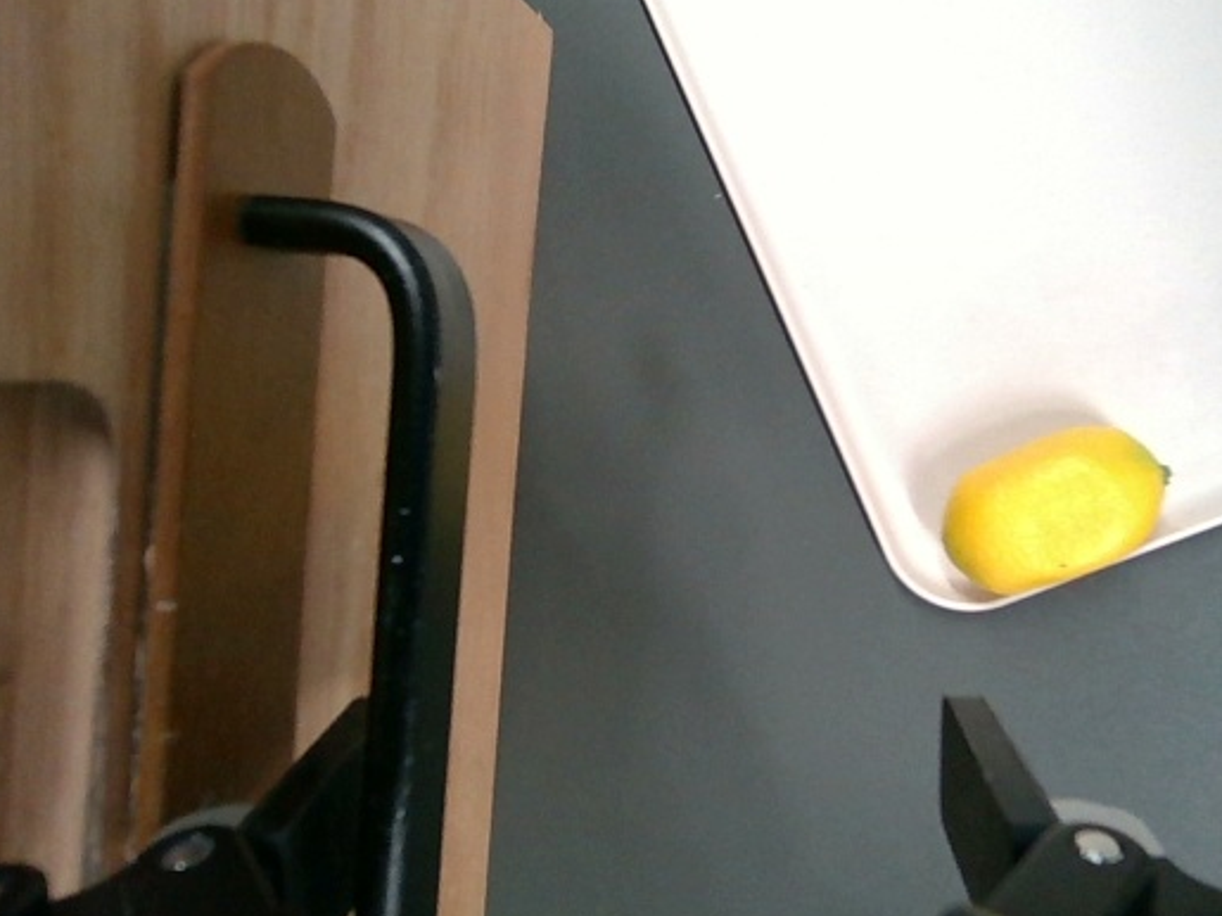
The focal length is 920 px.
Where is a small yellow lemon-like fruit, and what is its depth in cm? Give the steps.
Position in the image: (1059, 506)
Endpoints: (948, 548), (1164, 468)
Span in the image = sqrt((1164 - 948)^2 + (548 - 468)^2) = 230 px
Actual span ≈ 8.3 cm
Depth = focal length * actual span / span in the image = 920 * 8.3 / 230 = 33.2 cm
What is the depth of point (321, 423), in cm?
16.1
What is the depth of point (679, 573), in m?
0.406
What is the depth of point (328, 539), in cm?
16.6
